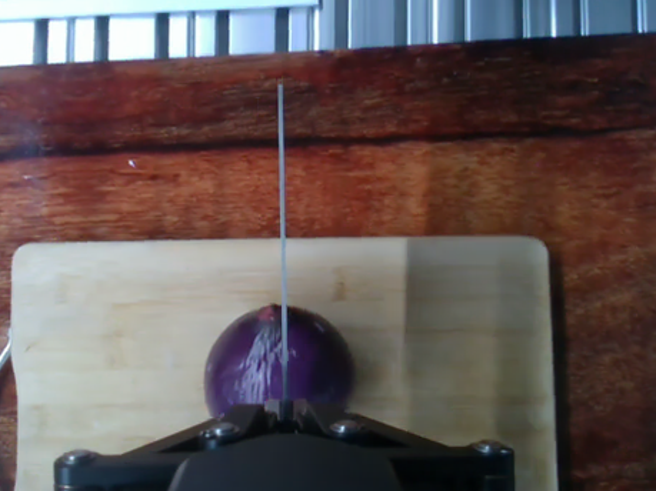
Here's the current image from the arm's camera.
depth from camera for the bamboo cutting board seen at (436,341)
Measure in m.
Estimated at 0.407 m.
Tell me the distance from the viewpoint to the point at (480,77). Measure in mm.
I'd say 436 mm.
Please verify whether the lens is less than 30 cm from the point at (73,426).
No.
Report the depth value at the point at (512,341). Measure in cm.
Somewhere near 41.0 cm.
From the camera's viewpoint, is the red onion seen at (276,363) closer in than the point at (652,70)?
Yes.
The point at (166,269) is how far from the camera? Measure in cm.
Roughly 39.9 cm.
